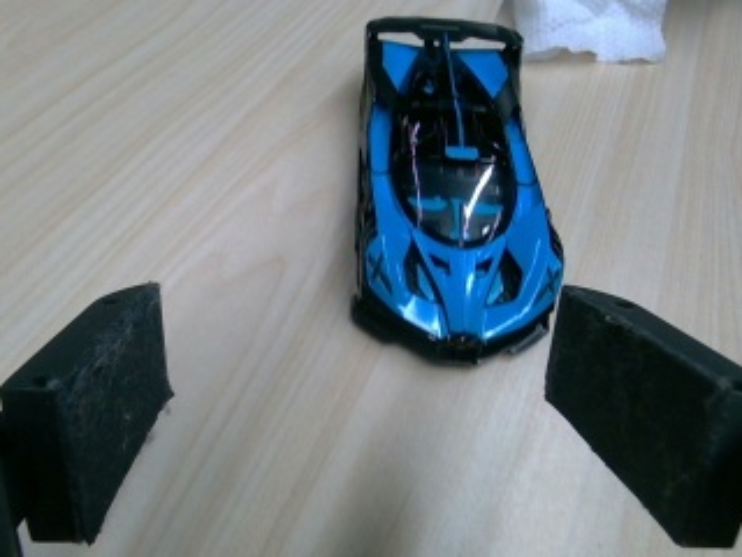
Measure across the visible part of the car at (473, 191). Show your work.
Physical size ≈ 6.4 cm
Opposite edges: (359, 188), (542, 194)
Size in pixels = √((542 - 359)² + (194 - 188)²) = 183 px
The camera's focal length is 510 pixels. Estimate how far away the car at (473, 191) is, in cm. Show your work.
Distance from the camera = focal length · physical size / size in pixels = 510 · 6.4 / 183 = 17.8 cm
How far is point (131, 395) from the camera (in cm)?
7.8
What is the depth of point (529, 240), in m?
0.166
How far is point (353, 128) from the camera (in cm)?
23.0
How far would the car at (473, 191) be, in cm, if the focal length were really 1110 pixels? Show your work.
Distance from the camera = focal length · physical size / size in pixels = 1110 · 6.4 / 183 = 38.8 cm
